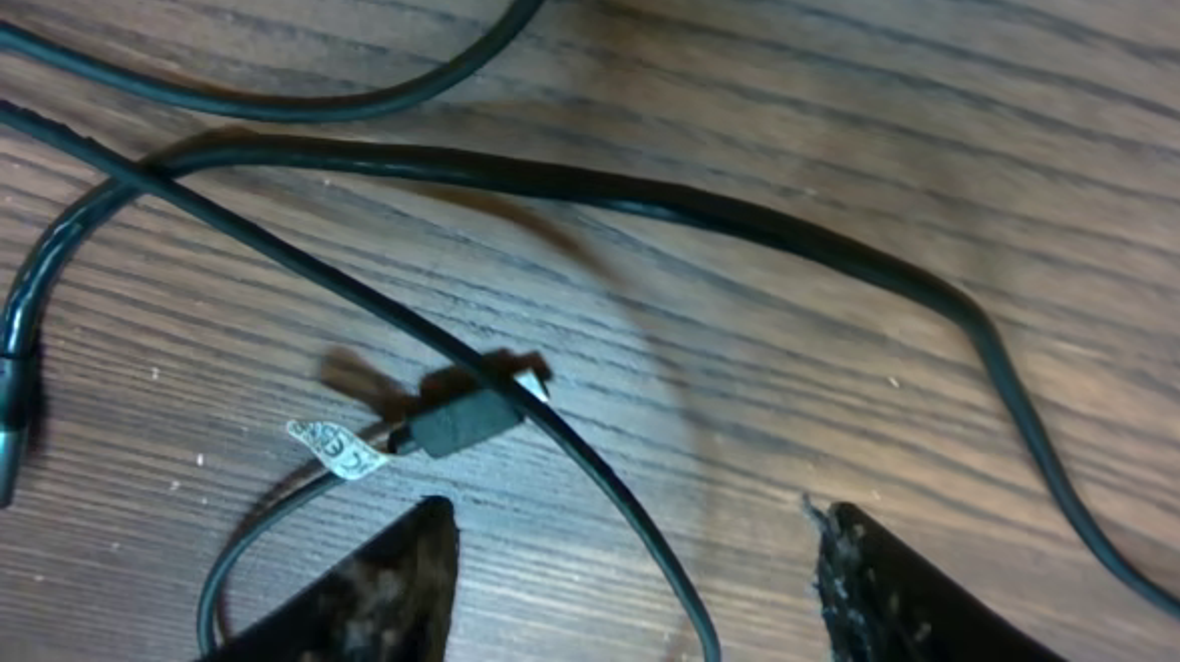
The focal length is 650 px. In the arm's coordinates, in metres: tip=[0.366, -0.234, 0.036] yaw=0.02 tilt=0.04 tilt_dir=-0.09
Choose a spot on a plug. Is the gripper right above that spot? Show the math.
Plug: pixel (466, 422)
Spot straight below the gripper: (632, 376)
Offset right in the image ≈ -0.033 m
Offset up in the image ≈ -0.008 m
Image right, in the arm's axes = (cos(yaw), sin(yaw)) = (cos(0.02), sin(0.02)) = (1.000, 0.020)
Image up, in the arm's axes = (-sin(yaw), cos(yaw)) = (-0.020, 1.000)
Move = offset right × image right + offset up × image up = -0.033 × (1.000, 0.020) + (-0.008) × (-0.020, 1.000) = (-0.033, -0.009) m
Target = tip + move = (0.366, -0.234) + (-0.033, -0.009) = (0.333, -0.243) m
Length of the move = √((-0.033)² + (-0.009)²) = 0.034 m
Lined up (within 0.02 m)? 0.034 ≥ 0.02, so no
